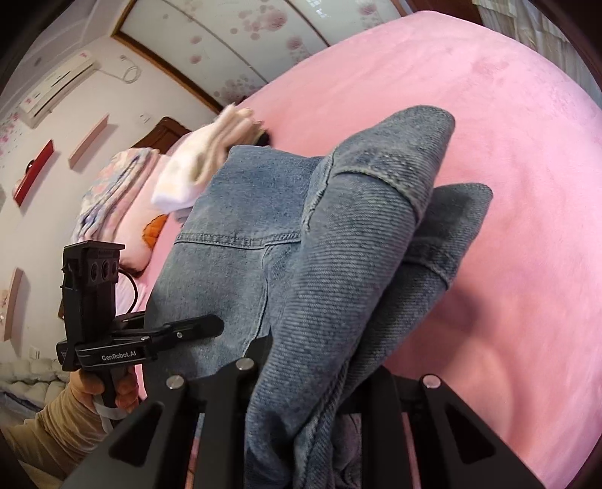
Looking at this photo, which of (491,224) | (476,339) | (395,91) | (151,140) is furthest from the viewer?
(151,140)

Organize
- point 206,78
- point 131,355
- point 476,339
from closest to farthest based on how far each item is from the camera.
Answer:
1. point 131,355
2. point 476,339
3. point 206,78

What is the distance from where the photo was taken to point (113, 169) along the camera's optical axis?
785 millimetres

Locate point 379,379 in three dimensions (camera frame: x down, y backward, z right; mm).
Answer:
(42, -69, 27)

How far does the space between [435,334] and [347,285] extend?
145mm

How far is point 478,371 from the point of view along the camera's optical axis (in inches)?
4.81

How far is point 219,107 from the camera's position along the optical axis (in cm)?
198.1

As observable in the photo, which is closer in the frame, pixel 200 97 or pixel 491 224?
pixel 491 224

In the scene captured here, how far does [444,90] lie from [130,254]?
1.131 meters

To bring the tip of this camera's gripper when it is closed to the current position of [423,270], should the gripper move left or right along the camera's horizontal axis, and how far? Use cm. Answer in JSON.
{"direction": "right", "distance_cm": 4.5}

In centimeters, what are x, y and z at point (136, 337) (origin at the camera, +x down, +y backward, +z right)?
(5.3, -11.9, -11.1)

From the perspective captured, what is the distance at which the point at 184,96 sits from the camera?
1669 mm

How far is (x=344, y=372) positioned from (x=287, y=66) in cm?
224.7

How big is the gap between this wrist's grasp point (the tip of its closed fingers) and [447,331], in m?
0.119

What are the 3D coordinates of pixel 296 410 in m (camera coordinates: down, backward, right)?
(0.047, -0.060, -0.002)

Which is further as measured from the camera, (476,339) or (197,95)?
(197,95)

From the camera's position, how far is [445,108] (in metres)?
0.238

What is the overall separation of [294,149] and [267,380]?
1.553ft

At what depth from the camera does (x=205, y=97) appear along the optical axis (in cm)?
183.4

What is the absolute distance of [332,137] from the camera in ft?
1.238

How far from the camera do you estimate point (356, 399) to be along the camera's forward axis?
0.071m

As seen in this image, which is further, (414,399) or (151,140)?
(151,140)

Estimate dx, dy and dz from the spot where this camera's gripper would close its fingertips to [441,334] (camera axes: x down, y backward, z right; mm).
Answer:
(24, -23, 110)

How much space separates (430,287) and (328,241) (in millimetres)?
46

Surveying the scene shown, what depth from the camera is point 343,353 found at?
0.203 feet

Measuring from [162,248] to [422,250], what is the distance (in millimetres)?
922

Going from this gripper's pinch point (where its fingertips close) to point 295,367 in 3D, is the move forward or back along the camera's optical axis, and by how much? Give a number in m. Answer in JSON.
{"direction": "back", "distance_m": 0.068}
